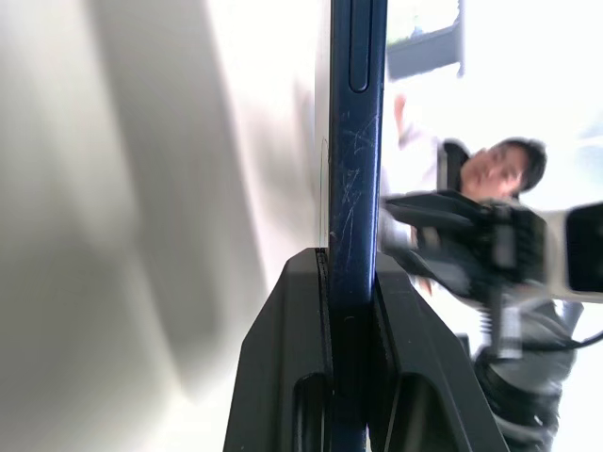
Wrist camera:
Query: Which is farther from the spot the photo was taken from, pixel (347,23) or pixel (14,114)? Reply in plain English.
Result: Pixel (14,114) is the more distant one.
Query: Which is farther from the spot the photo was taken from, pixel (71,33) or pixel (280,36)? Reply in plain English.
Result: Pixel (280,36) is the more distant one.
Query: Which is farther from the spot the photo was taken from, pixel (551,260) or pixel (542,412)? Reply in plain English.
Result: Pixel (542,412) is the more distant one.
